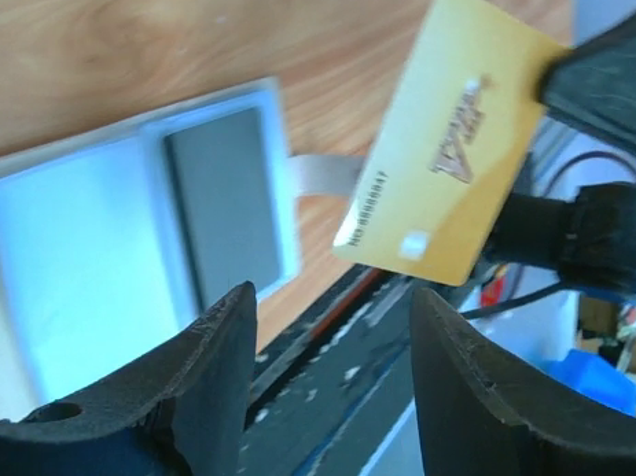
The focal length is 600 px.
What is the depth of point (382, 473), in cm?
44.3
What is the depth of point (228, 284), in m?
0.266
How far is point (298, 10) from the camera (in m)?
0.285
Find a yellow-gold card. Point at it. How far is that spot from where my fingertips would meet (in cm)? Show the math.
Where the fingertips would meet: at (332, 296), depth ≈ 14.9 cm
Yellow-gold card: at (466, 110), depth ≈ 17.7 cm
Ahead = object depth − fingertip depth = 17.7 − 14.9 = 2.8 cm
Right of the fingertips ≈ 4.0 cm
Down from the fingertips ≈ -5.2 cm
Distance = √(ahead² + right² + down²) = √(2.8² + 4.0² + (-5.2)²) = 7.1 cm
